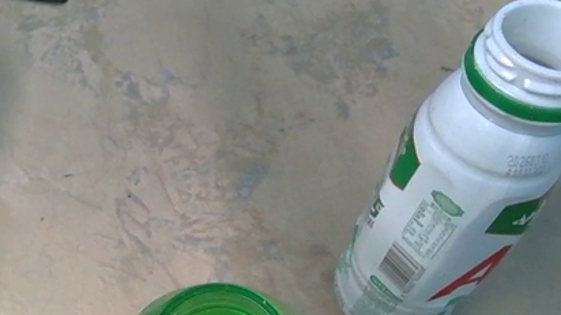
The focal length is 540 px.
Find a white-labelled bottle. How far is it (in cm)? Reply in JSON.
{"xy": [477, 160], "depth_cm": 17.7}
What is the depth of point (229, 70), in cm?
43.1
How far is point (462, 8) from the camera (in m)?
0.467
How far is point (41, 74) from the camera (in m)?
0.435
